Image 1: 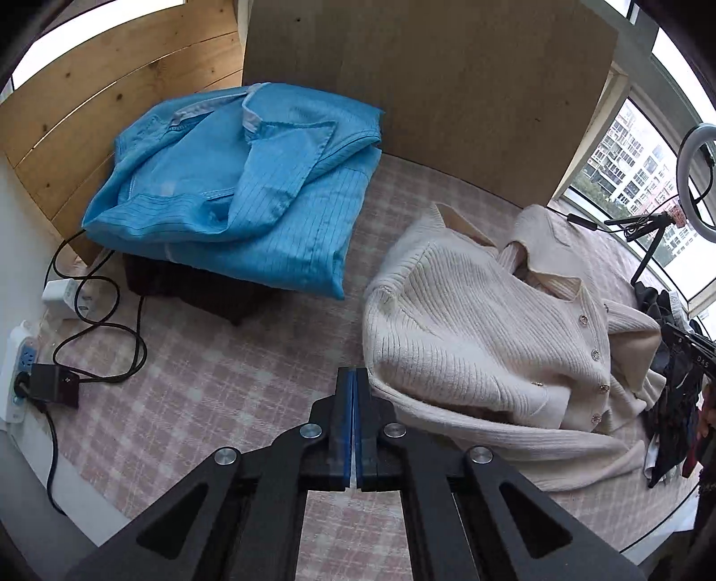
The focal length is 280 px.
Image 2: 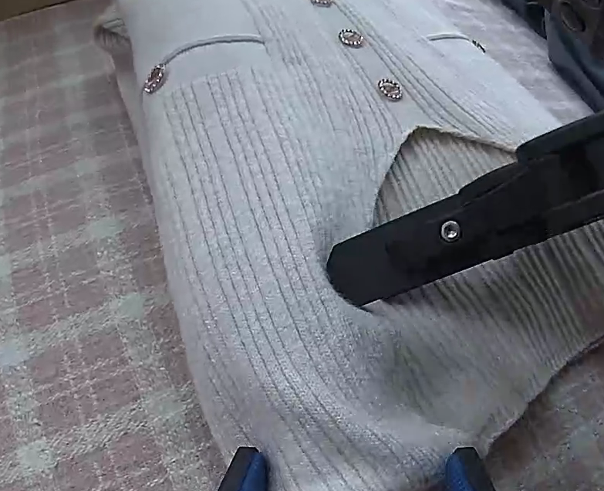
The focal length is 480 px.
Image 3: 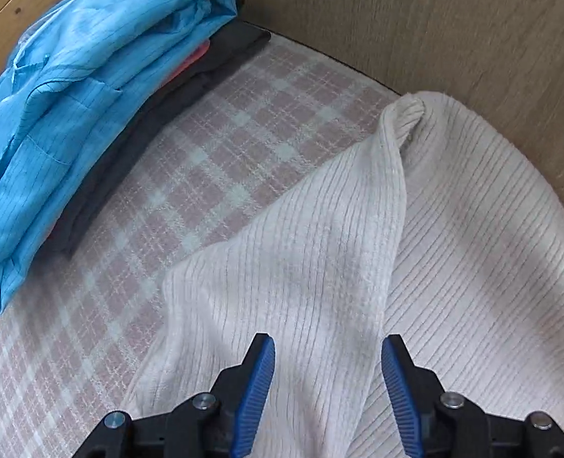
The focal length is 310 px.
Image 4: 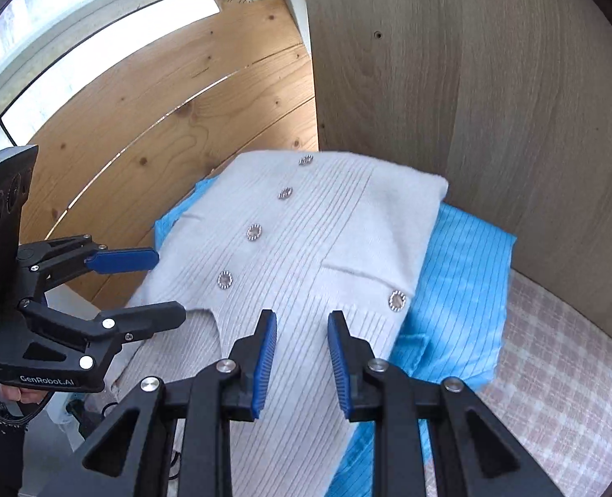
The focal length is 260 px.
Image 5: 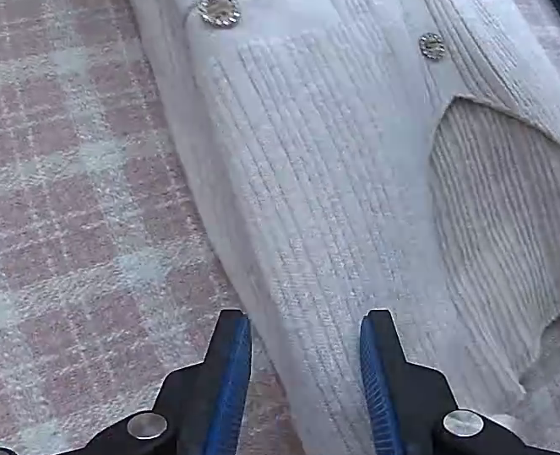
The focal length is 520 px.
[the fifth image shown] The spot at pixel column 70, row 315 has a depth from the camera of 14.6 centimetres.
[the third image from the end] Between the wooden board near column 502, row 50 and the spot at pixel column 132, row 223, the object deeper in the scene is the spot at pixel column 132, row 223.
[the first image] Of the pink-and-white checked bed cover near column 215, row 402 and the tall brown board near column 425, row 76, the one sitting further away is the tall brown board.
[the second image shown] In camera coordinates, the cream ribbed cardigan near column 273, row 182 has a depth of 14.4 centimetres.
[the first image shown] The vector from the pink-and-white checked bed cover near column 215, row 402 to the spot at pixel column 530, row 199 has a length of 49.6 centimetres.
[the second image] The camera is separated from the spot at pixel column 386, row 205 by 16.3 centimetres.
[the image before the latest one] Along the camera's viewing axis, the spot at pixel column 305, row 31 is 28.6 centimetres out.
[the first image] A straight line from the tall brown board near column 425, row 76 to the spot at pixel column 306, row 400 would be 41.2 centimetres long.
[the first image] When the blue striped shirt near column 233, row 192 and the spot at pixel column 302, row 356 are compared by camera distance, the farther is the spot at pixel column 302, row 356.
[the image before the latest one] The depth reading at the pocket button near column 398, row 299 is 12.5 centimetres.
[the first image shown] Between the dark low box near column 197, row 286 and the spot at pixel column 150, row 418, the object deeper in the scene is the dark low box near column 197, row 286.
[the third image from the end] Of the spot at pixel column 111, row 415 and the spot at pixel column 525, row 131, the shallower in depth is the spot at pixel column 111, row 415.
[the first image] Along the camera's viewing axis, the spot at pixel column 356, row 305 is 26.0 centimetres out.
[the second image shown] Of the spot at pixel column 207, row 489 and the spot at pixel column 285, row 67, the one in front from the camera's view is the spot at pixel column 207, row 489.
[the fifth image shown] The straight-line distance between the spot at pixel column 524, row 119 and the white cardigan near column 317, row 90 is 7.6 centimetres.
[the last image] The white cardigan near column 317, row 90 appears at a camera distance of 15.4 centimetres.
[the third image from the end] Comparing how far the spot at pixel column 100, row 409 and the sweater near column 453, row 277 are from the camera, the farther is the spot at pixel column 100, row 409.
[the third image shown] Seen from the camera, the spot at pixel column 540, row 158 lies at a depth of 12.0 centimetres.
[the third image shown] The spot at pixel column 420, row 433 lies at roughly 5.8 centimetres from the camera.
